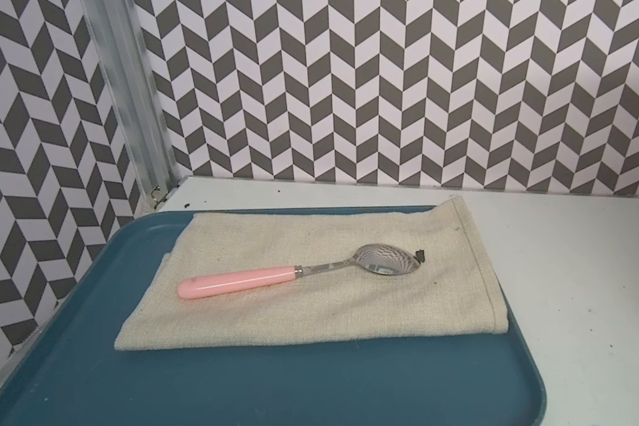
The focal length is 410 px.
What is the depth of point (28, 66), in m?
0.341
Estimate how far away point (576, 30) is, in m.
0.424
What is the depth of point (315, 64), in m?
0.453
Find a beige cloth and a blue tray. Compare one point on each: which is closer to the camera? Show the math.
Beige cloth: pixel (350, 303), depth ≈ 29.5 cm
Blue tray: pixel (378, 399), depth ≈ 25.0 cm
Depths: 25.0 < 29.5
Answer: blue tray
